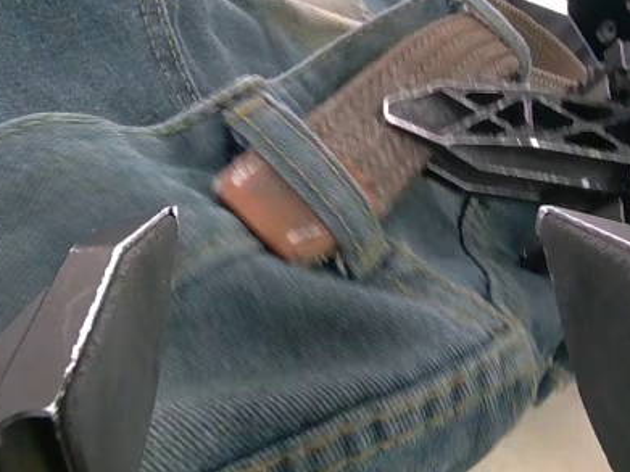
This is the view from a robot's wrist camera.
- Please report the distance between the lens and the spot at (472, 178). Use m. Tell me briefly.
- Roughly 0.176 meters.
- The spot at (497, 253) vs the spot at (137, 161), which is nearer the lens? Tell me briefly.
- The spot at (137, 161), by the look of it.
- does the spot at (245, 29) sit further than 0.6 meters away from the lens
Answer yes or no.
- No.
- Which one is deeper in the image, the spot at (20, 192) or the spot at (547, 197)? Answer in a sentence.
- The farther one is the spot at (547, 197).
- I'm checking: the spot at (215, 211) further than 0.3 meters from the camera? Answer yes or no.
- No.
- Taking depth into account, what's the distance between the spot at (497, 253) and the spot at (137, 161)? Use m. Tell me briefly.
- Somewhere around 0.117 meters.
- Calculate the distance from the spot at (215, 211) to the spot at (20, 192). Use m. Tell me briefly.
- Around 0.044 meters, point to point.
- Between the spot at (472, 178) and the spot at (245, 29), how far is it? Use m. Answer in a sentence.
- The distance is about 0.134 meters.
